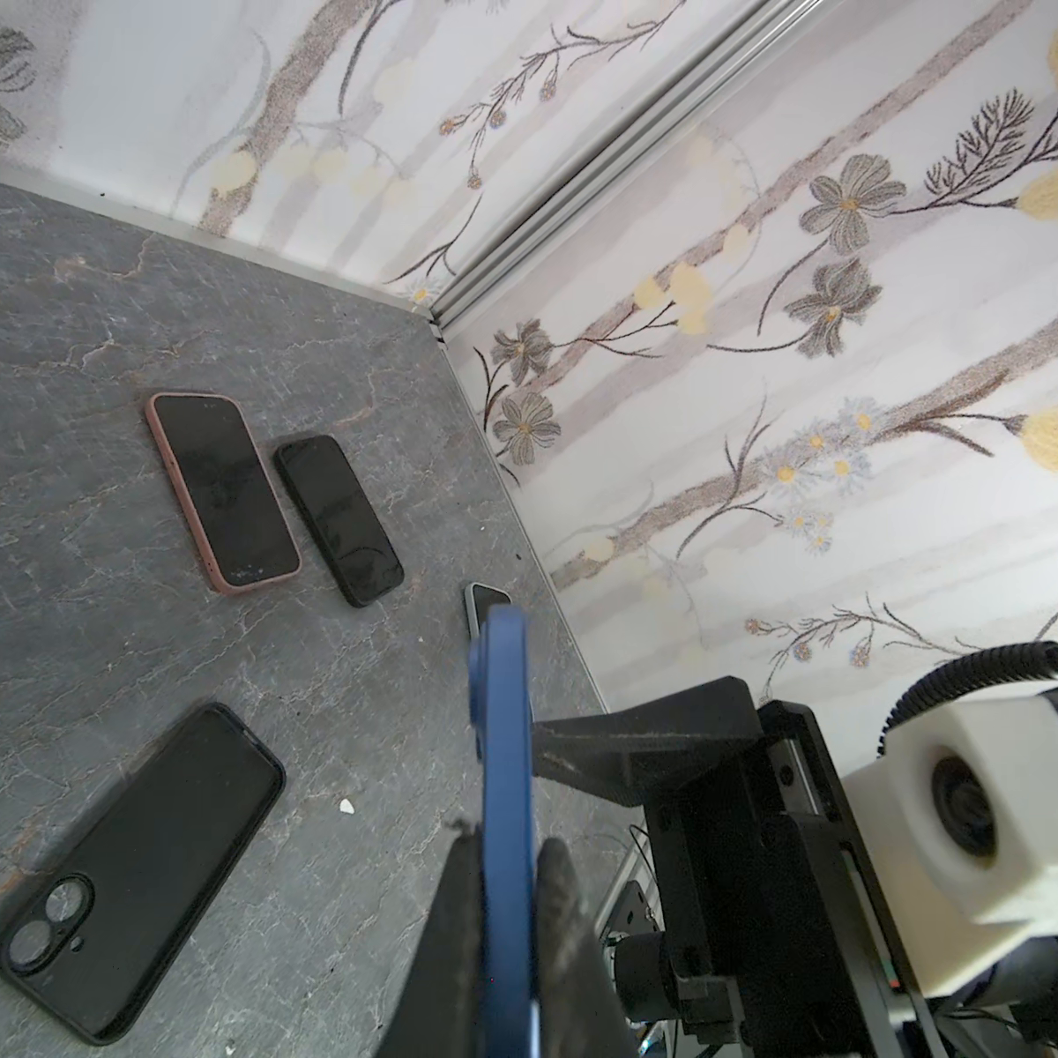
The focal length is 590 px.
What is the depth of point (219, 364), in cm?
50.9
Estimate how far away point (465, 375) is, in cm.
94.2
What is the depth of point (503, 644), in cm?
10.2
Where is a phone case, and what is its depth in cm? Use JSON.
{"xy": [141, 871], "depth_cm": 31.3}
